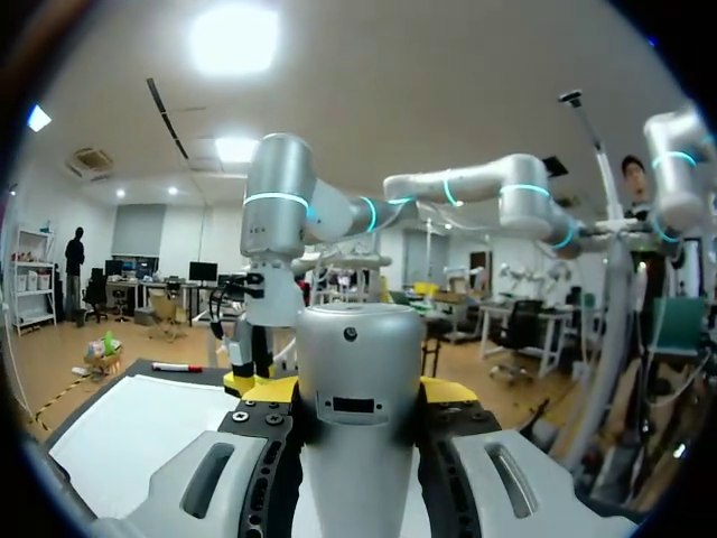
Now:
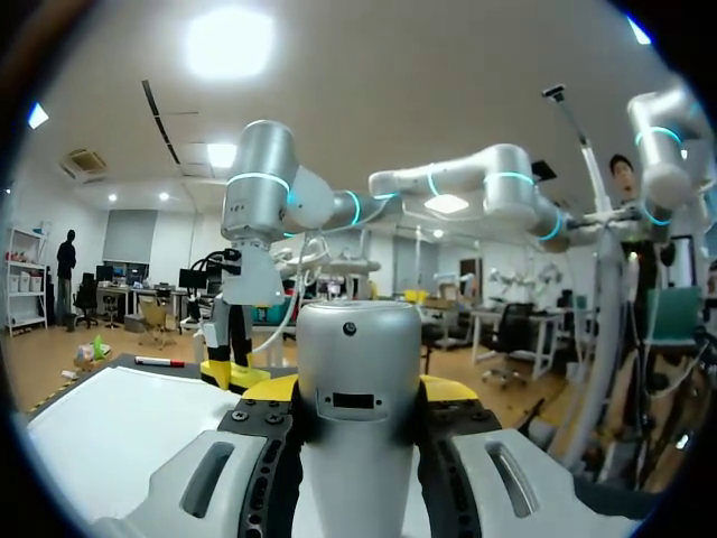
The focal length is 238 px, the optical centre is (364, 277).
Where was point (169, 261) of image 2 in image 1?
[179, 254]
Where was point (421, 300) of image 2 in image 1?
[431, 293]
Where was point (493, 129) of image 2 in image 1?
[505, 124]
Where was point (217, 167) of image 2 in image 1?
[226, 161]
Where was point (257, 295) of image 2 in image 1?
[279, 316]
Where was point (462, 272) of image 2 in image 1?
[472, 266]
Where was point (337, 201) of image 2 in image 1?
[353, 208]
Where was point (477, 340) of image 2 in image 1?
[486, 334]
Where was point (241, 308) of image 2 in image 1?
[263, 328]
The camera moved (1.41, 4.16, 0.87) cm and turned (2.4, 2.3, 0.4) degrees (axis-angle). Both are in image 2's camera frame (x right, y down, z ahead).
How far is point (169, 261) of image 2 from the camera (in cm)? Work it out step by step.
In image 1: (179, 254)
Lens distortion: too large to triangulate
Estimated depth ≈ 355.9 cm
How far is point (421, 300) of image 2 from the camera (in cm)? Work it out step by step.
In image 1: (431, 293)
Lens distortion: small
Corrected for the turn = (431, 293) rotated by (-2.4, -2.3, -0.4) degrees = (421, 302)
Shift in y = 302 - 300 = 2 px, too small to triangulate
Estimated depth ≈ 462.5 cm
